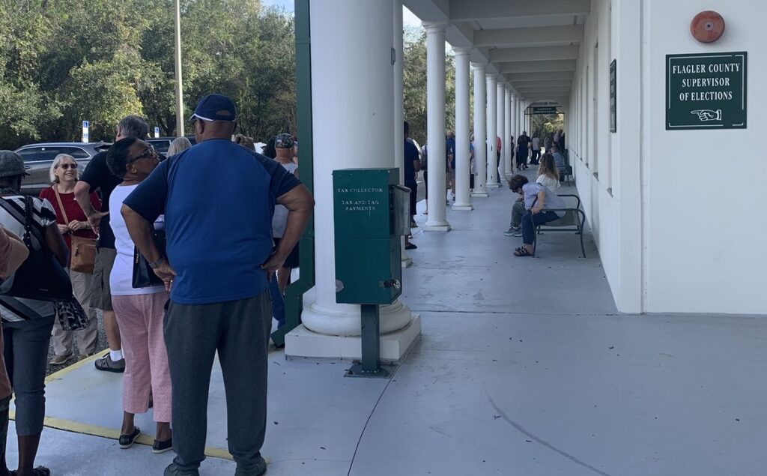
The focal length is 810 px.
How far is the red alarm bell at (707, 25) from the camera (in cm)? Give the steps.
Edge pixels: (689, 27), (725, 27)
Physical size ≈ 28.7 cm
Size in the image = 725 - 689 = 36 px
Distance from the camera = focal length · physical size / size in the image = 810 · 28.7 / 36 = 645.8 cm
